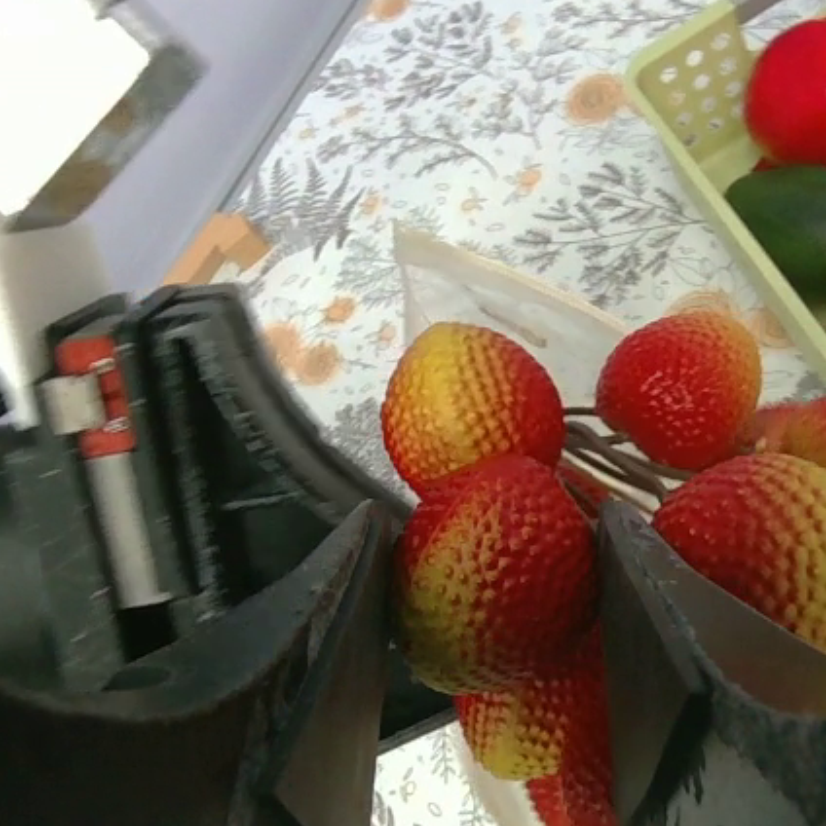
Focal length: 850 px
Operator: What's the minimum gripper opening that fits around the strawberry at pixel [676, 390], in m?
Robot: Approx. 0.033 meters
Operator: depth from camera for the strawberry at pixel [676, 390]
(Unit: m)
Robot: Approx. 0.185 meters
